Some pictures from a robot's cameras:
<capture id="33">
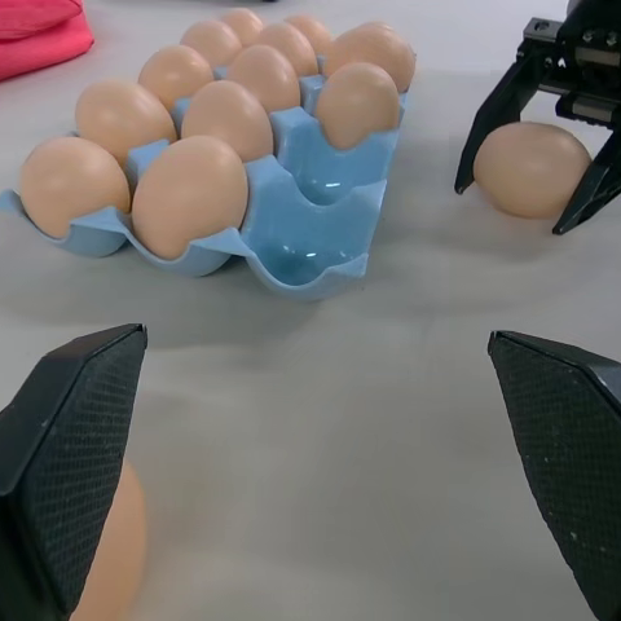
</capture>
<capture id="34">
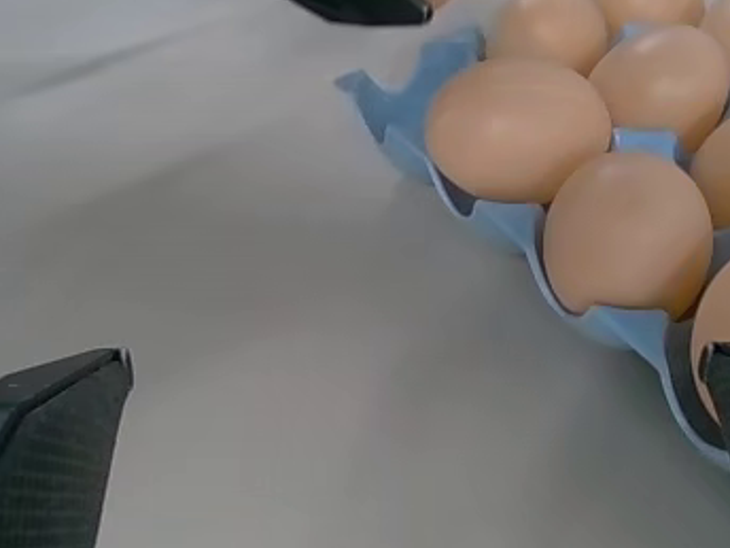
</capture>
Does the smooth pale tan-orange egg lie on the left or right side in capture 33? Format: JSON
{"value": "left"}

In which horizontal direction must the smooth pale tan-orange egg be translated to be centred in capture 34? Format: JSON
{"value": "left"}

